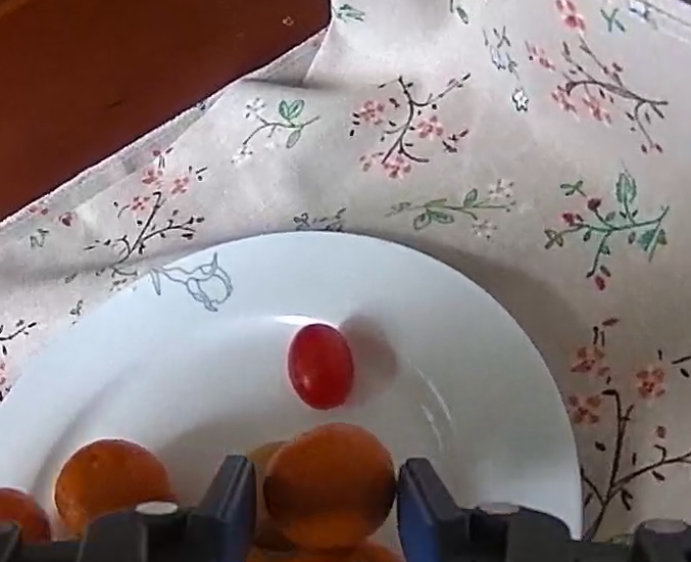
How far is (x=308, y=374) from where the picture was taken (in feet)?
0.716

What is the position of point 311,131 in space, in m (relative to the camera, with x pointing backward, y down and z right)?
(-0.307, -0.061, -0.014)

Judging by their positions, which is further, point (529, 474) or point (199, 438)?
point (199, 438)

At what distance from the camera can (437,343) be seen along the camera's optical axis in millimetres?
220

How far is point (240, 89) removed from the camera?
0.331 metres

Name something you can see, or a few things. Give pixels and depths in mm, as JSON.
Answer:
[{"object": "orange", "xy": [329, 494], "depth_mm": 129}, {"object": "cherry tomato", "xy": [319, 364], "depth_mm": 219}]

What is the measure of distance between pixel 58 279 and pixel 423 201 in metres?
0.155

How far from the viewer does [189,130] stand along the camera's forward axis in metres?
0.339

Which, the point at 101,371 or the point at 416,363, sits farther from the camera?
the point at 101,371

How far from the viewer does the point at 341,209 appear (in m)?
0.284

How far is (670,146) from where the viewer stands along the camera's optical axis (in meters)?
0.199

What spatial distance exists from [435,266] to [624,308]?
0.059 metres

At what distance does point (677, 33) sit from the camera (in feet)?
0.520

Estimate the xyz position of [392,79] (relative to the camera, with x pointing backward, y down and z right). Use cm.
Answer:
(-31.6, -8.6, 2.0)

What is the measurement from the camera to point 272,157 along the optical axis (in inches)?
12.20

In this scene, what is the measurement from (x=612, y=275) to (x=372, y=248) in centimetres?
7.7

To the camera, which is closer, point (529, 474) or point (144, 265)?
point (529, 474)

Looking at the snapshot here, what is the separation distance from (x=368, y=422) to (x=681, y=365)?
0.301 feet
